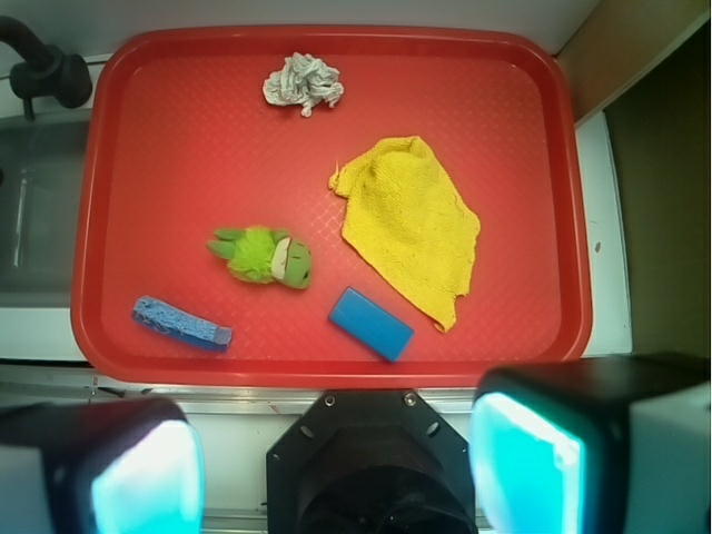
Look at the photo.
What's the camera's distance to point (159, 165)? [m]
Point (159, 165) sits 0.310 m from the camera.

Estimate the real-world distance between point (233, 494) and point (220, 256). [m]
The distance separating point (233, 494) and point (220, 256) is roughly 0.189 m.

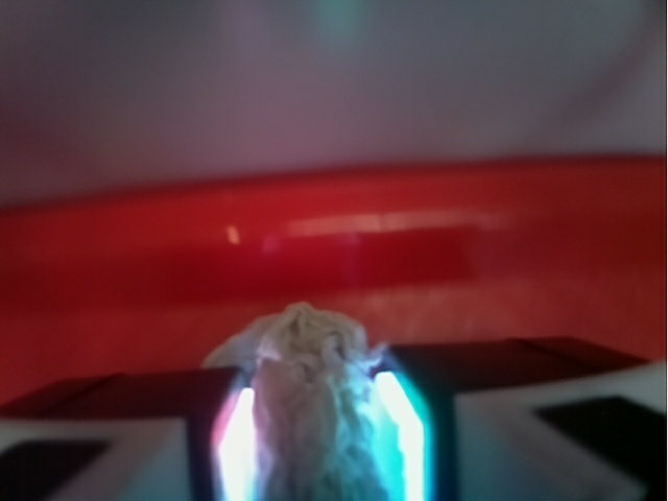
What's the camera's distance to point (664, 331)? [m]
Point (664, 331) sits 0.069 m from the camera.

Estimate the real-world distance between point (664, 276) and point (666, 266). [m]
The distance separating point (664, 276) and point (666, 266) is roughly 0.002 m.

